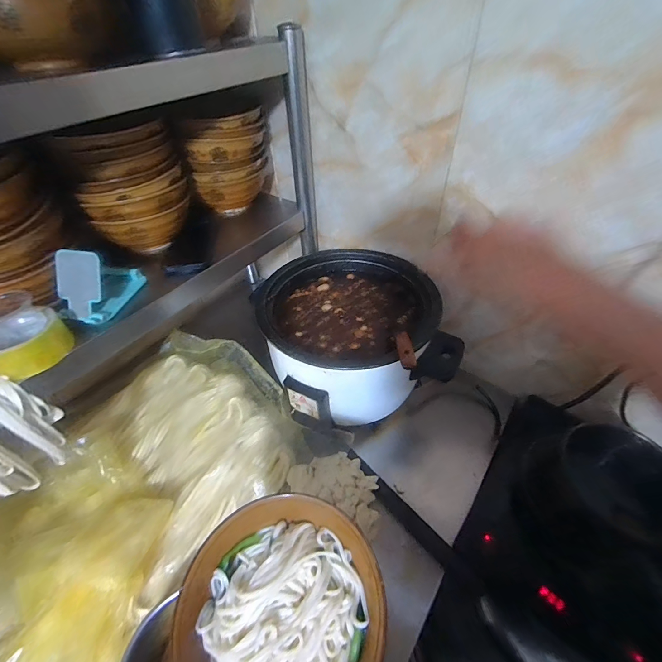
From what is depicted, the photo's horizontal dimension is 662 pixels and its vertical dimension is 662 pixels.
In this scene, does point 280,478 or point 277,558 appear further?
point 280,478

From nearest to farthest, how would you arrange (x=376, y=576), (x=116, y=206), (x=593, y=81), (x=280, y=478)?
(x=376, y=576), (x=593, y=81), (x=116, y=206), (x=280, y=478)

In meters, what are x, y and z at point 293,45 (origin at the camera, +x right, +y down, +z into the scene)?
(-0.058, -0.446, 0.524)

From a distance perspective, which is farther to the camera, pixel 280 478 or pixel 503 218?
pixel 280 478

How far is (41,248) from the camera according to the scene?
0.440 meters

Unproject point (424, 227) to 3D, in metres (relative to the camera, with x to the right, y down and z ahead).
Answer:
(0.171, -0.190, 0.617)

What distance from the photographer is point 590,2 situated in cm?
34.8

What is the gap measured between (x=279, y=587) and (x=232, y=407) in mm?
407

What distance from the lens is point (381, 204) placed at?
0.647m

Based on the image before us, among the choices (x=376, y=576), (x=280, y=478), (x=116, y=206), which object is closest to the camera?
(x=376, y=576)

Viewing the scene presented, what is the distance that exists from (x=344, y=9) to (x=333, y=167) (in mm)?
228

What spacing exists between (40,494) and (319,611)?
20.81 inches

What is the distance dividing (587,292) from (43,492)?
918 millimetres

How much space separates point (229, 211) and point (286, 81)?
26.7 centimetres

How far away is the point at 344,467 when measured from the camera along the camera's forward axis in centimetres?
57.8

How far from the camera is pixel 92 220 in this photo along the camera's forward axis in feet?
1.705

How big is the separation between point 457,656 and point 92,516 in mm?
785

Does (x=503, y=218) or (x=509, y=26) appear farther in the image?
(x=503, y=218)

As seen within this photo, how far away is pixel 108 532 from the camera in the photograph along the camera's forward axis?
488 mm

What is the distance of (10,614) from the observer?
1.427 feet

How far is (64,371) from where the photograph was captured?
666 millimetres

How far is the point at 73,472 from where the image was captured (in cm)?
57.9

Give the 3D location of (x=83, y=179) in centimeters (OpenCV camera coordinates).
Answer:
(-36.6, -22.3, 49.6)
